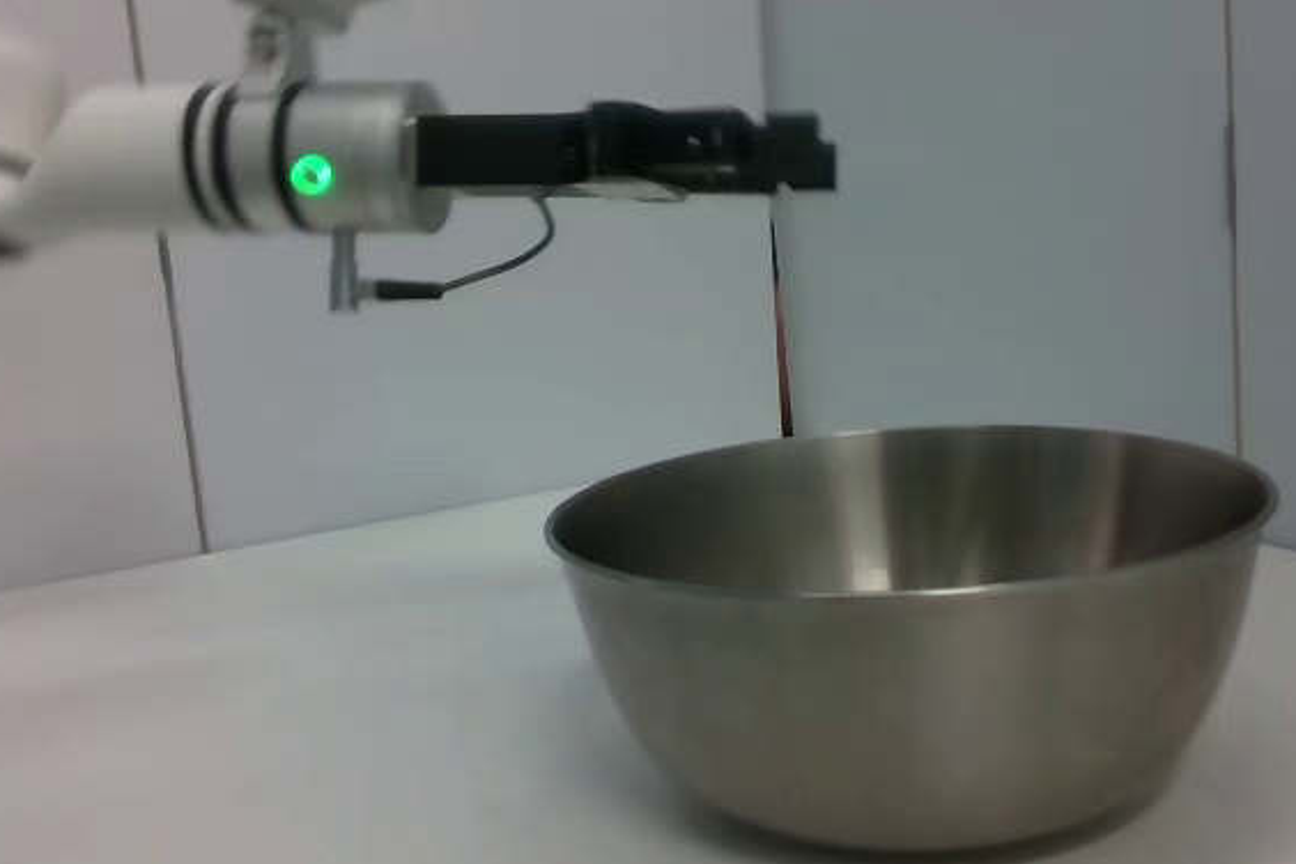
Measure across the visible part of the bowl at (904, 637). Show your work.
Actual size ~ 17.5 cm
Edges: (589, 638), (1235, 638)
Size in pixels = 1235 - 589 = 646 px
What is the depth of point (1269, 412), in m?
0.659
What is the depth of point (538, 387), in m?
0.912
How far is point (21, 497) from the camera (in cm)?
77.0
